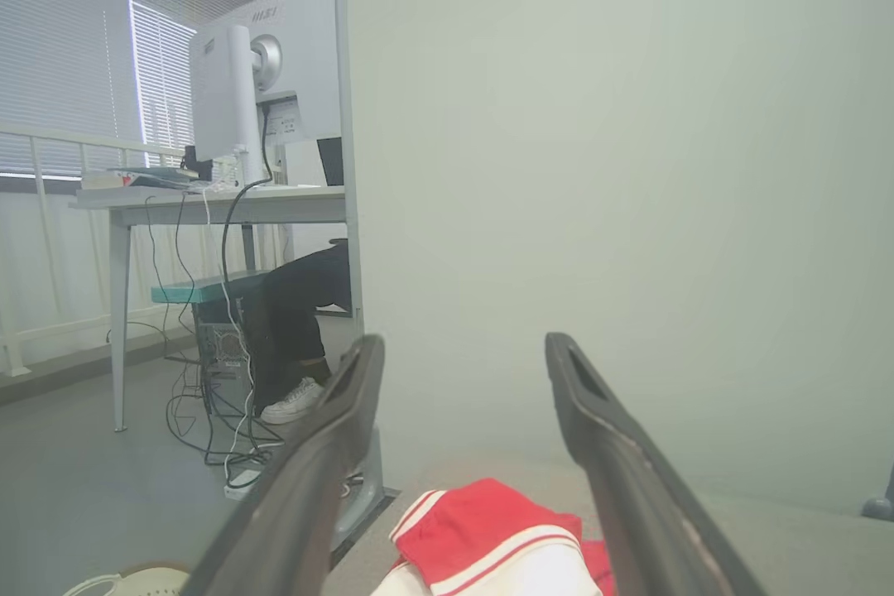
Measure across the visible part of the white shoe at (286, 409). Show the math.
Real span ≈ 22.4 cm
Edge pixels: (269, 423), (319, 385)
Span in pixels = √((319 − 269)² + (423 − 385)²) = 63 px
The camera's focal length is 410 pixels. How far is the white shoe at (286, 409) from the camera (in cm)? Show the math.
Distance = focal length × real span / span in pixels = 410 × 22.4 / 63 = 145.8 cm
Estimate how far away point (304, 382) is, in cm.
159.7
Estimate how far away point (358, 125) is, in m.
0.79
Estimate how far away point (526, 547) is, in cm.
29.0
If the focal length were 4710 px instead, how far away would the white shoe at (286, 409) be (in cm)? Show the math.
Distance = focal length × real span / span in pixels = 4710 × 22.4 / 63 = 1674.7 cm
